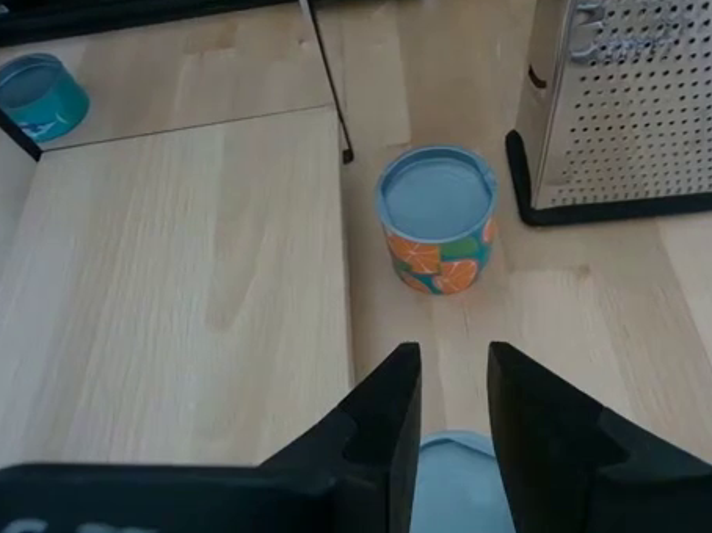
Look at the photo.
Prompt: answer left or right: which way must the grater at [662, 61] move to be horizontally centred in the image?
Response: left

Prompt: in the frame, does the grater at [662, 61] sit left or right of the can at [436, 190]?
Response: right

Prompt: vertically in the picture, does the can at [436, 190] go down or up to reach the grater at [662, 61]?
Response: up

Prompt: width of the can at [436, 190] less than 0.02 m? Yes or no?
Response: no

